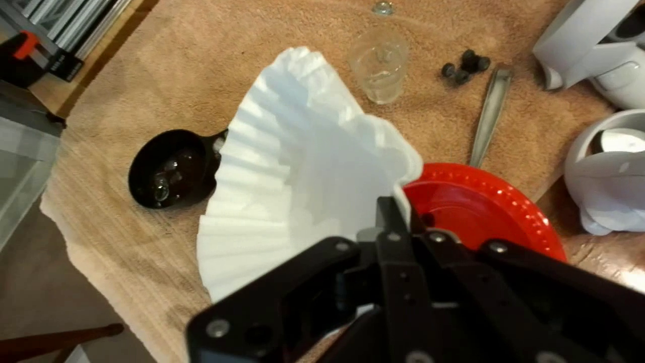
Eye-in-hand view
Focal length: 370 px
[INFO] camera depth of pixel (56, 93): 55.3 cm.
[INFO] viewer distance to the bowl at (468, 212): 29.4 cm.
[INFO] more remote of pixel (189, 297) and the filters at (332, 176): Pixel (189, 297).
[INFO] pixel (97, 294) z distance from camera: 142.0 cm.
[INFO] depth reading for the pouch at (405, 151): Not in the image.
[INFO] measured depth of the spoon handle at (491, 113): 33.5 cm.
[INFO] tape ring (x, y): No tape ring in this image.
